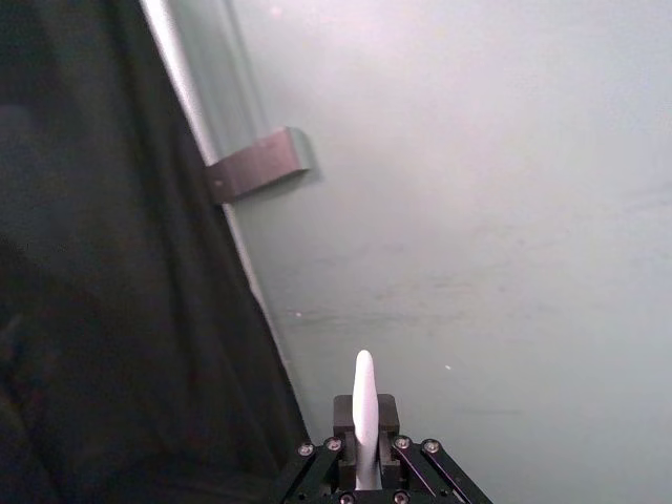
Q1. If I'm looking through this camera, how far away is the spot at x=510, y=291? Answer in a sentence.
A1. The spot at x=510, y=291 has a depth from the camera of 68.2 centimetres.

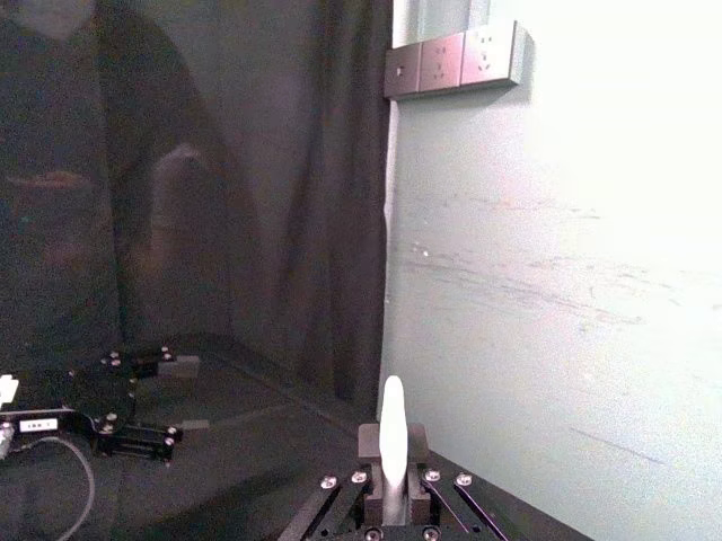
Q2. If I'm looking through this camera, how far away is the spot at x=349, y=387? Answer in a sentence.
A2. The spot at x=349, y=387 has a depth from the camera of 94.3 centimetres.

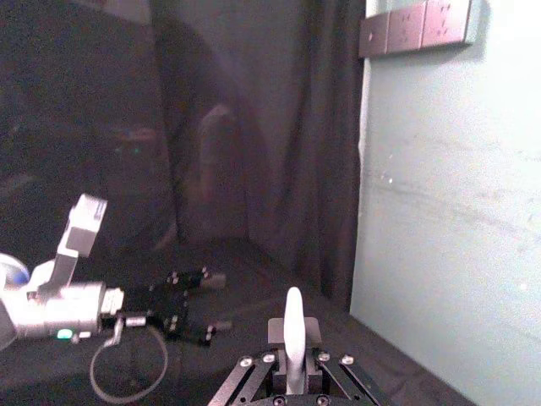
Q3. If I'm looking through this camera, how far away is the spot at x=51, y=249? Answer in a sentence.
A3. The spot at x=51, y=249 has a depth from the camera of 79.0 centimetres.

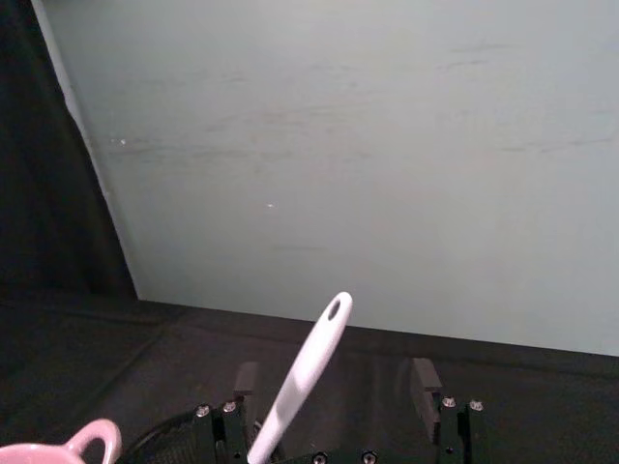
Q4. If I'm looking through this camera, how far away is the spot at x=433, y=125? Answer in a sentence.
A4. The spot at x=433, y=125 has a depth from the camera of 61.2 centimetres.

